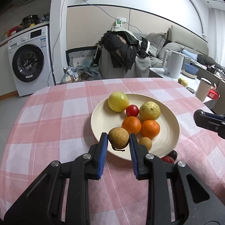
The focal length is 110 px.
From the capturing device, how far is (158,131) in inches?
7.43

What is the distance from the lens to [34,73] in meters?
0.901

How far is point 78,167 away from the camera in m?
0.066

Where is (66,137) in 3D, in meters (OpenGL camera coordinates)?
(-0.095, -0.051, -0.200)

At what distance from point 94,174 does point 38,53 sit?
4.069 ft

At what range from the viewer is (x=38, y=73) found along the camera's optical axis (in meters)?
0.922

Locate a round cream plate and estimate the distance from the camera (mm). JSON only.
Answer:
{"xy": [170, 129], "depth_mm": 213}

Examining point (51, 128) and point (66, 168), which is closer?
point (66, 168)

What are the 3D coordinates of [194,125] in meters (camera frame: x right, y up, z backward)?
(0.233, -0.040, -0.235)

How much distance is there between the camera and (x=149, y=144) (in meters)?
0.168

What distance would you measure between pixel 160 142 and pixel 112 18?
1689 mm

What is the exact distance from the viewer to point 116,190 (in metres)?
0.130

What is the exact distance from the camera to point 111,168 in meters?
0.159

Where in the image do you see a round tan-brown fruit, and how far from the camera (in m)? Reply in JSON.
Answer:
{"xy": [118, 140], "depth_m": 0.110}

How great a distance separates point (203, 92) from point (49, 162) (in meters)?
0.734

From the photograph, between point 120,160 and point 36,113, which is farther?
point 36,113

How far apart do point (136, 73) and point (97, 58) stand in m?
0.561

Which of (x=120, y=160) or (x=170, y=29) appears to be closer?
(x=120, y=160)

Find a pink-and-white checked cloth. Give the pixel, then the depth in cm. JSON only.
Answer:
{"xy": [55, 121], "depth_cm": 23.1}

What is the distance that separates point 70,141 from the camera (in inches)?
7.63
